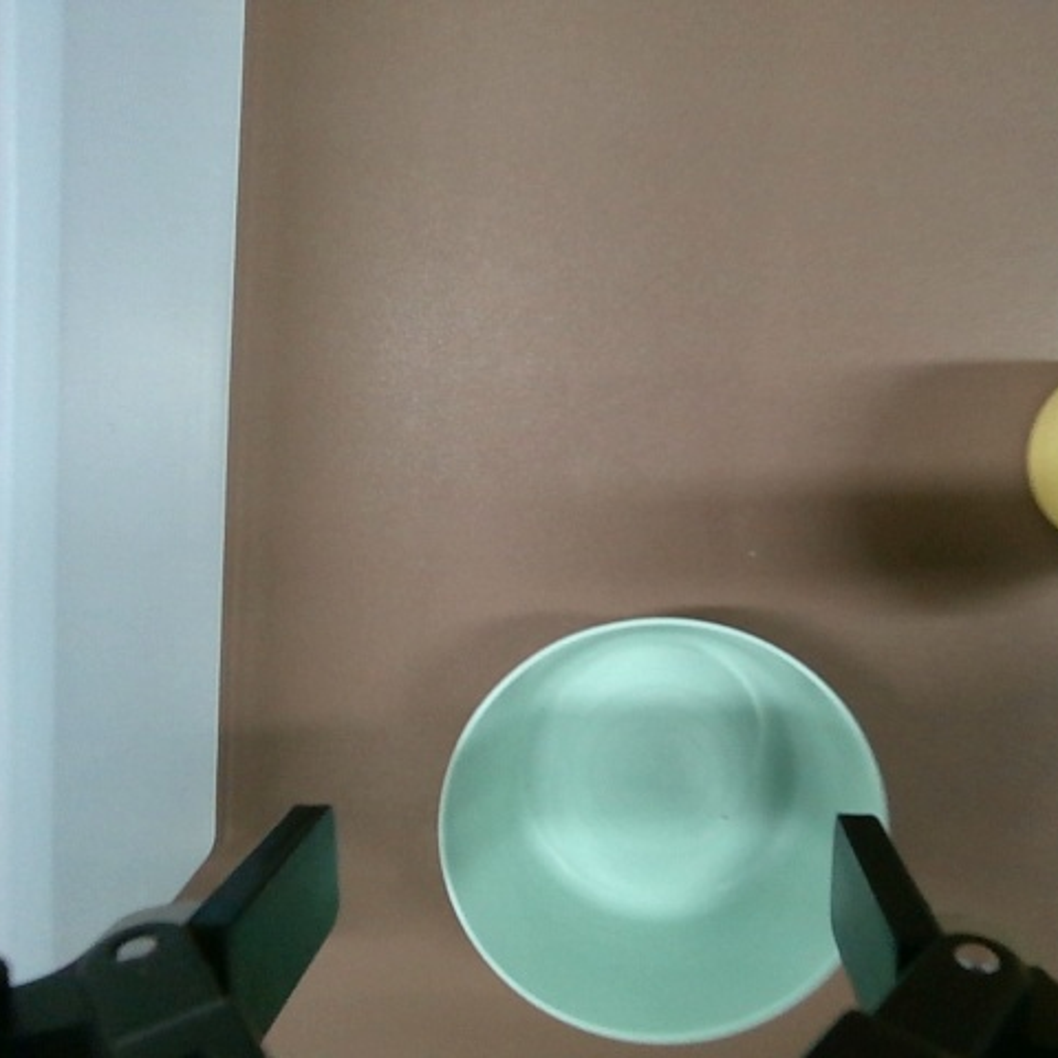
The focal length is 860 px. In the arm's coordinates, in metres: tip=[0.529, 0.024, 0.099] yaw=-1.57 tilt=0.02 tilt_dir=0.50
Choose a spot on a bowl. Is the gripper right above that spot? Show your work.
Bowl: pixel (644, 792)
Spot straight below the gripper: (609, 718)
Error right in the image ~ 0.011 m
Error up in the image ~ -0.024 m
Image right, in the arm's axes = (cos(yaw), sin(yaw)) = (cos(-1.57), sin(-1.57)) = (0.001, -1.000)
Image up, in the arm's axes = (-sin(yaw), cos(yaw)) = (1.000, 0.001)
Move = error right * image right + error up * image up = 0.011 * (0.001, -1.000) + (-0.024) * (1.000, 0.001) = (-0.024, -0.011) m
Goal = tip + move = (0.529, 0.024) + (-0.024, -0.011) = (0.505, 0.013) m
Length of the move = sqrt((-0.024)**2 + (-0.011)**2) = 0.026 m
Lined up (within 0.02 m)? 0.026 >= 0.02, so no
